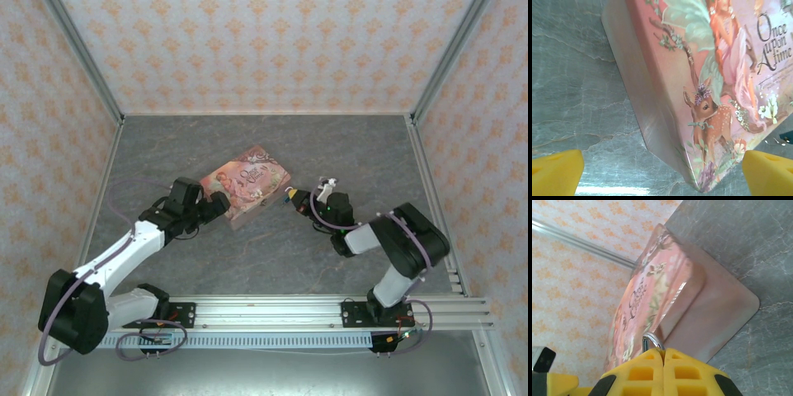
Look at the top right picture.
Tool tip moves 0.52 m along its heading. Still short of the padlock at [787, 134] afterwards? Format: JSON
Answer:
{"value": false}
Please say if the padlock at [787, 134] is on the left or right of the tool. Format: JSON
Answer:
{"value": "right"}
